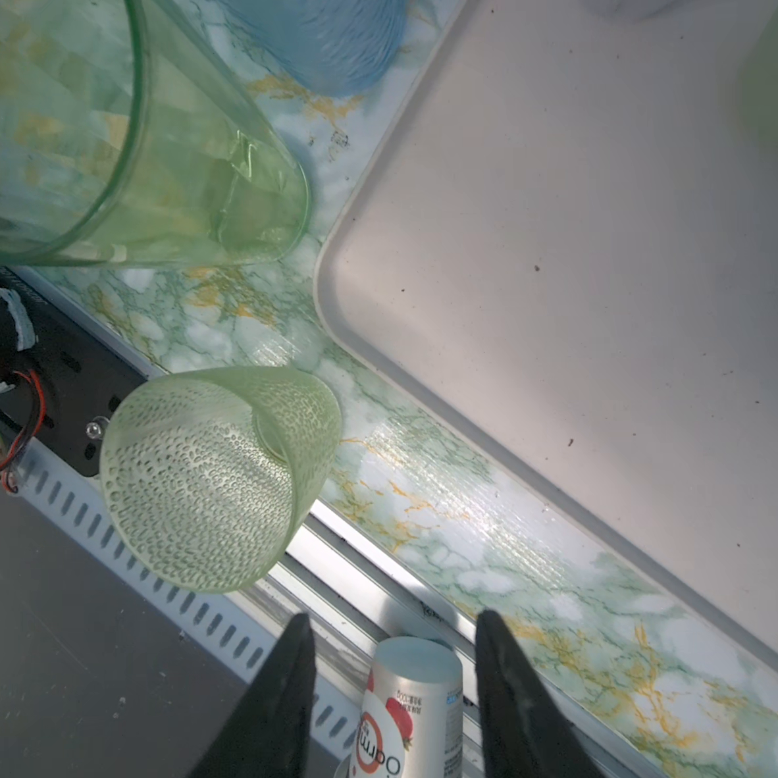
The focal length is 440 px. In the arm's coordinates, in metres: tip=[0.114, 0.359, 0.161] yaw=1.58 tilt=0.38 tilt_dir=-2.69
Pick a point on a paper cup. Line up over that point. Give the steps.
Paper cup: at (415, 711)
Where the gripper would land: (434, 446)
Gap right in the image ≈ -0.006 m
Gap up in the image ≈ -0.111 m
Image right, in the arm's axes = (cos(yaw), sin(yaw)) = (cos(1.58), sin(1.58)) = (-0.009, 1.000)
Image up, in the arm's axes = (-sin(yaw), cos(yaw)) = (-1.000, -0.009)
Move = gap right × image right + gap up × image up = -0.006 × (-0.009, 1.000) + (-0.111) × (-1.000, -0.009) = (0.111, -0.005) m
Target = tip + move = (0.114, 0.359) + (0.111, -0.005) = (0.225, 0.354) m
Length of the move = √(0.111² + (-0.005)²) = 0.111 m
Lined up before moving (within 0.02 m)? 0.111 ≥ 0.02, so no
